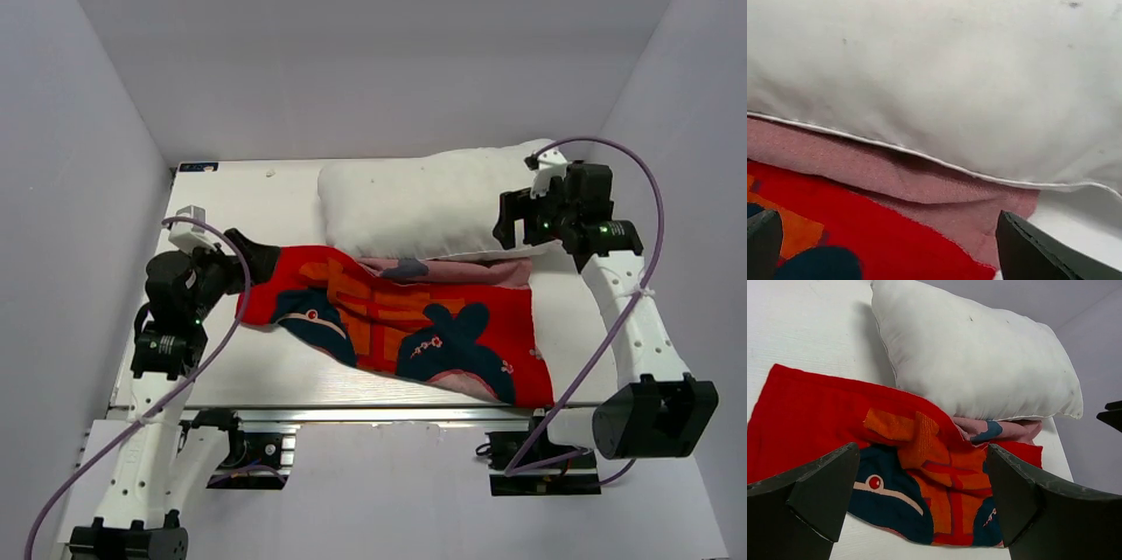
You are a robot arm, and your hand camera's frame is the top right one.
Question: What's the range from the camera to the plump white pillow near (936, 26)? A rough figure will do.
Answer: It's roughly 0.22 metres from the lens.

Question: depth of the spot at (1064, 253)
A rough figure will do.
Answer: 0.10 metres or so.

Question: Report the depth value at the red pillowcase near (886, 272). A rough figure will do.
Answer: 0.33 metres.

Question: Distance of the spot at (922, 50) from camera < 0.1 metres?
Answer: No.

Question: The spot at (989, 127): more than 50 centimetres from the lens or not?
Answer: No.

